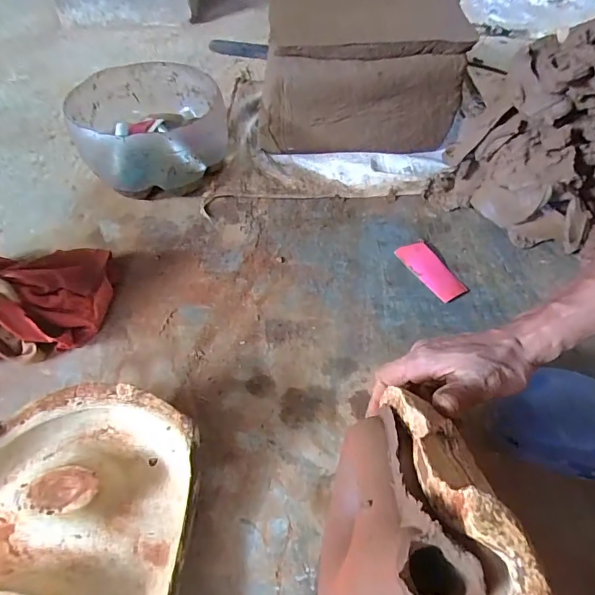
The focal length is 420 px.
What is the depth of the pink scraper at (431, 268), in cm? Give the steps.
Opposite edges: (405, 245), (457, 297)
True size ≈ 10.6 cm
Size in pixels = √((457 − 405)² + (297 − 245)²) = 74 px
Depth = focal length × true size / size in pixels = 420 × 10.6 / 74 = 60.2 cm
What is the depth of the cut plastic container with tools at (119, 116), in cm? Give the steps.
Opposite edges: (66, 125), (228, 125)
True size ≈ 27.5 cm
Size in pixels = 228 − 66 = 162 px
Depth = focal length × true size / size in pixels = 420 × 27.5 / 162 = 71.3 cm
